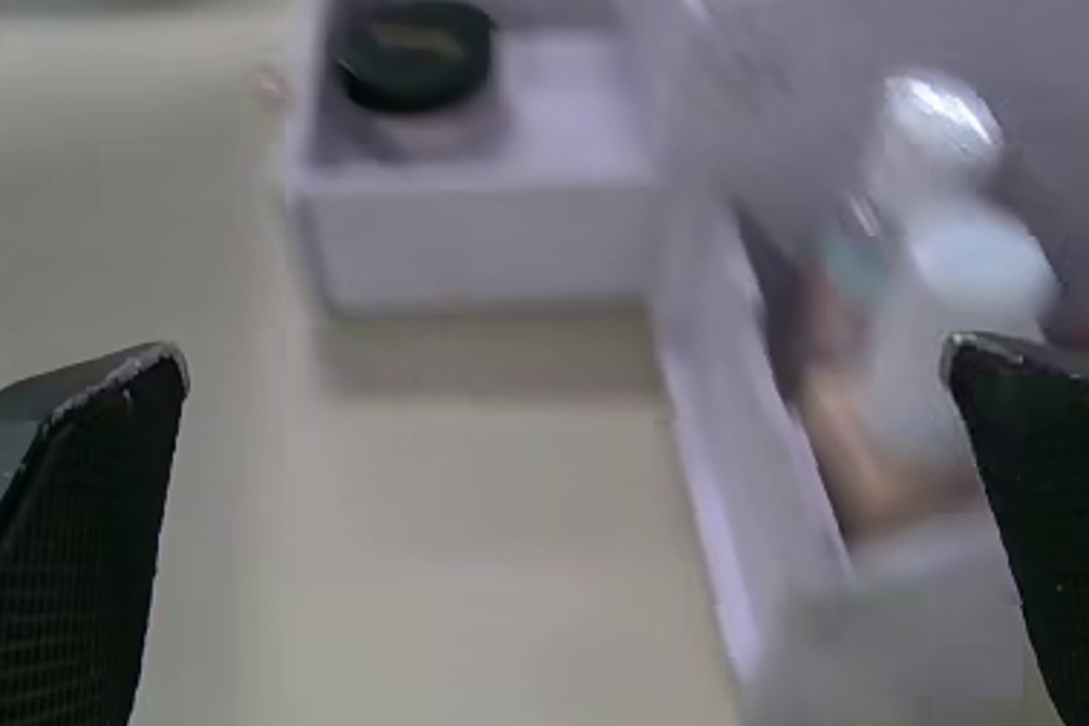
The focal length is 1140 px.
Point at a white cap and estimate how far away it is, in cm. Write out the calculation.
Pixel: (934, 151)
Endpoints: (873, 136), (993, 169)
Size in the image = √((993 − 873)² + (169 − 136)²) = 124 px
Real size ≈ 2.4 cm
Depth = focal length × real size / size in the image = 1140 × 2.4 / 124 = 22.1 cm
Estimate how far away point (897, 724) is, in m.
0.240
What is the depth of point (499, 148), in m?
0.380
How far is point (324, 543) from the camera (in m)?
0.276
